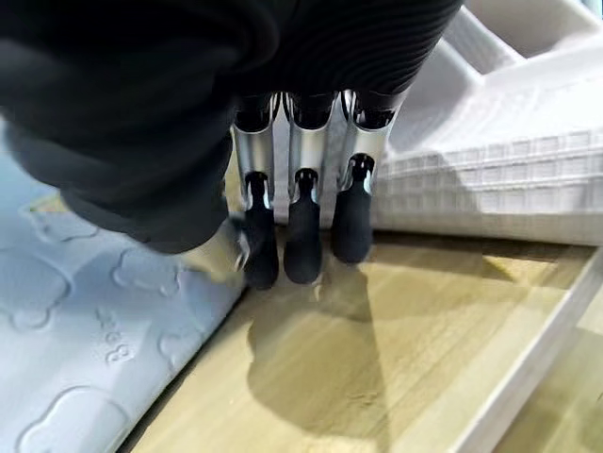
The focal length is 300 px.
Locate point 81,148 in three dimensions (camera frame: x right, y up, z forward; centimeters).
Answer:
(-3.5, 1.6, 5.0)

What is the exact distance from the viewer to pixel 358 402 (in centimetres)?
9.7

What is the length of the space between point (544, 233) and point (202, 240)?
12.4 cm

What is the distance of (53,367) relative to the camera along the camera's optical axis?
0.394 feet

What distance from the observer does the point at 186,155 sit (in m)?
0.061

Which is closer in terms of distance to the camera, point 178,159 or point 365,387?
point 178,159

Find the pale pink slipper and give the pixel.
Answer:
(489, 179)

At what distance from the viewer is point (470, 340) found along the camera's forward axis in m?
0.096

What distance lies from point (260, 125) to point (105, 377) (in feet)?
0.403

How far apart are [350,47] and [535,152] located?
0.274 ft

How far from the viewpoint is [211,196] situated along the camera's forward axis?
8.4cm

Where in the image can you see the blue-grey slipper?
[85, 330]

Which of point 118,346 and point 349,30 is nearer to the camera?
point 349,30

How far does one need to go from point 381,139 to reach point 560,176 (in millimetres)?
60

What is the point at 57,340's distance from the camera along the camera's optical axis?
125 mm

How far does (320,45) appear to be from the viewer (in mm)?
63

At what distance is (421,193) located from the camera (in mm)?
133

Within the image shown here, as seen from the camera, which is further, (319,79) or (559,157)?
(559,157)

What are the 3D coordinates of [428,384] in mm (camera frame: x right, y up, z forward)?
(43, -44, 91)
